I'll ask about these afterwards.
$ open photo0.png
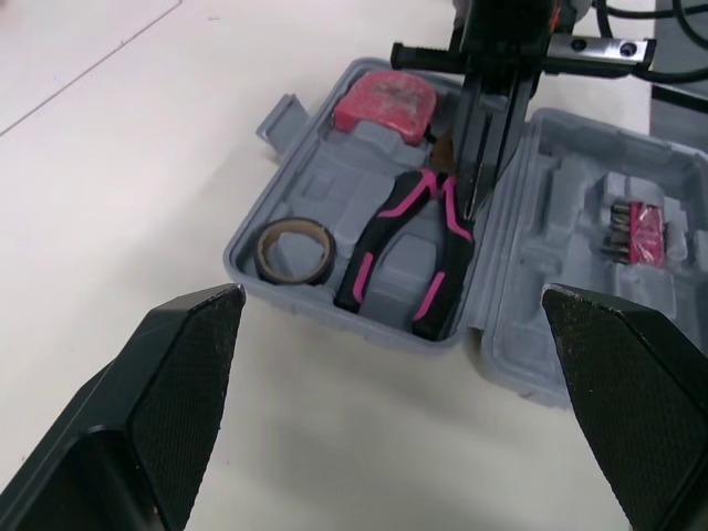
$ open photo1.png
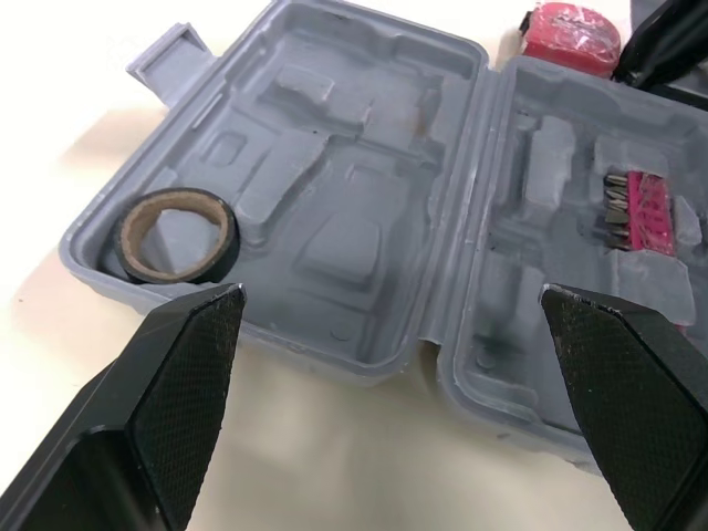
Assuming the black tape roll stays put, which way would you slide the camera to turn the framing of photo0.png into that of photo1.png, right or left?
right

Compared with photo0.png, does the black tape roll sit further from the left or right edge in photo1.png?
right

